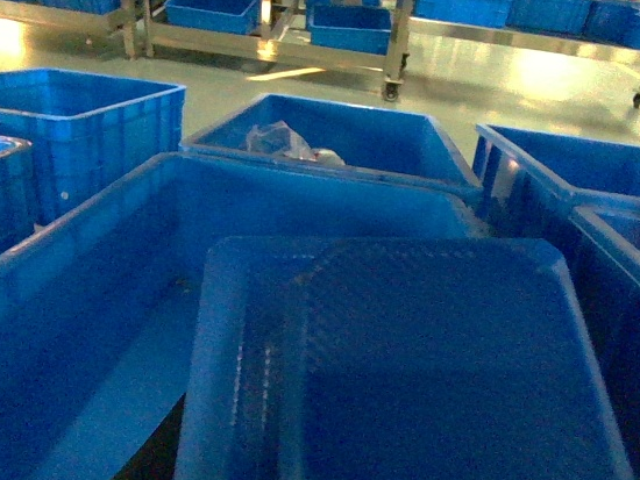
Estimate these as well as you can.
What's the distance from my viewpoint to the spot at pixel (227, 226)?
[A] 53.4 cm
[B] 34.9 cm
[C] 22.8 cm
[A] 53.4 cm
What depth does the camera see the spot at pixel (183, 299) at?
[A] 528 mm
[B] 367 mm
[A] 528 mm
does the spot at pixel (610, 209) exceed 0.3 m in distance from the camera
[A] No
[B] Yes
[B] Yes
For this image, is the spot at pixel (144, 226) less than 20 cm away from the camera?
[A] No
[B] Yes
[A] No
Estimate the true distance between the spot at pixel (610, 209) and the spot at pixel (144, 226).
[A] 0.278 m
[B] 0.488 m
[B] 0.488 m
